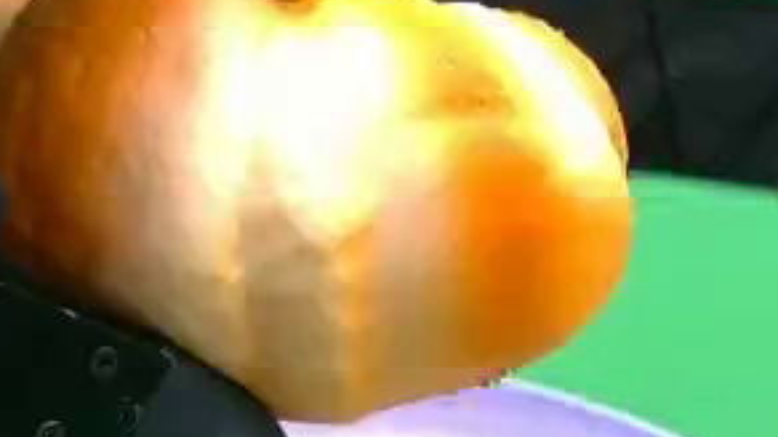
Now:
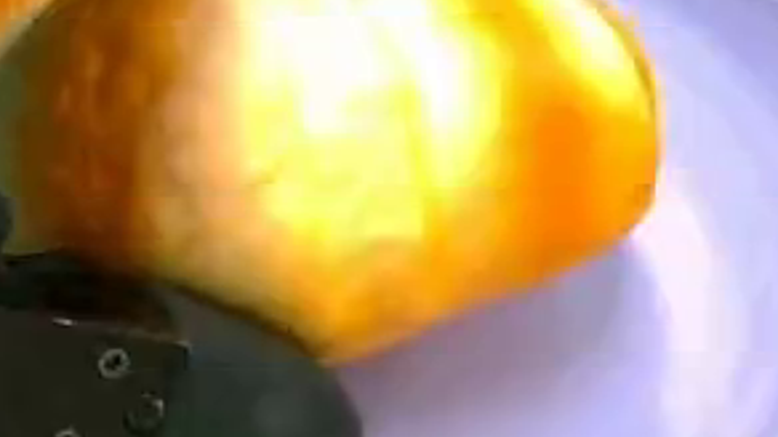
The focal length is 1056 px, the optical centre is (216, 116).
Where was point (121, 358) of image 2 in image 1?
on the gripper
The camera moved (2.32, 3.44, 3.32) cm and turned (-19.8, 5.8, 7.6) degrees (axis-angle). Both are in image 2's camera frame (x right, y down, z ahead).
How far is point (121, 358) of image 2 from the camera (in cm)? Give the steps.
In image 1: it moves with the camera, so can't triangulate
Estimated depth ≈ 9.4 cm
